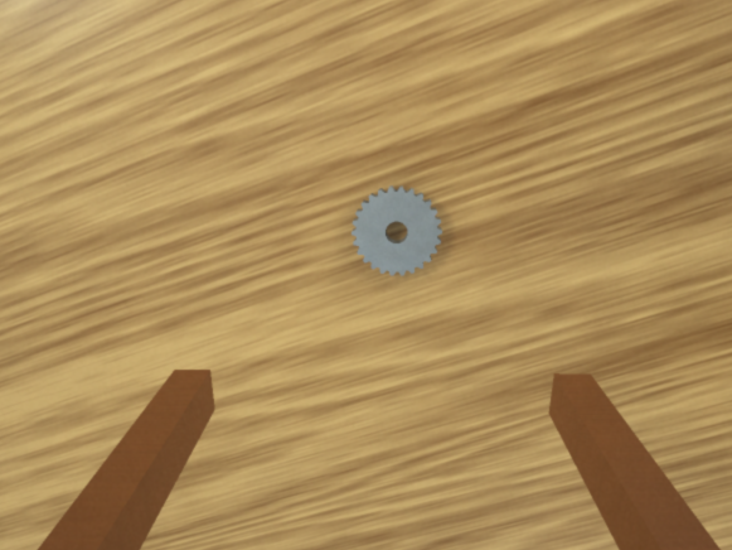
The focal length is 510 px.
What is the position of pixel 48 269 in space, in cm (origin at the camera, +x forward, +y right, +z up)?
(30.0, -18.3, 0.3)

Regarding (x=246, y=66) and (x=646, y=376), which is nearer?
(x=246, y=66)

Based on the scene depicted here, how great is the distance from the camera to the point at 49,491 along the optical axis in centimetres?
34.5

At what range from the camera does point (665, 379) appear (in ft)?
0.95

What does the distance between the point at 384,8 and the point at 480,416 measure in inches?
8.98

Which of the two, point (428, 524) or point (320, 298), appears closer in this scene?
point (320, 298)

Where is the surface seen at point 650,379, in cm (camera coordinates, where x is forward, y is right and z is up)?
(28.9, 16.2, -5.9)

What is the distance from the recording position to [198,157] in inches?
10.82

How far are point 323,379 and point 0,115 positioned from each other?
226 millimetres

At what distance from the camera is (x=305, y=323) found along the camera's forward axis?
0.30 m

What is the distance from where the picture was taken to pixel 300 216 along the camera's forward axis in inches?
10.99

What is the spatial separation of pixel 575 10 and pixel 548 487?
266 mm

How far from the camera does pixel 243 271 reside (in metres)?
0.29

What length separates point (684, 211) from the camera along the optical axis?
262 millimetres

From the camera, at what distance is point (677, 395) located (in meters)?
0.29

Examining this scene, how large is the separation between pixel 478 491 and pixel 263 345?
0.16 meters

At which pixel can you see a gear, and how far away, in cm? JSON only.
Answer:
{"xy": [402, 212], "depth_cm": 26.6}

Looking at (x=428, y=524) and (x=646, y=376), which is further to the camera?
(x=428, y=524)
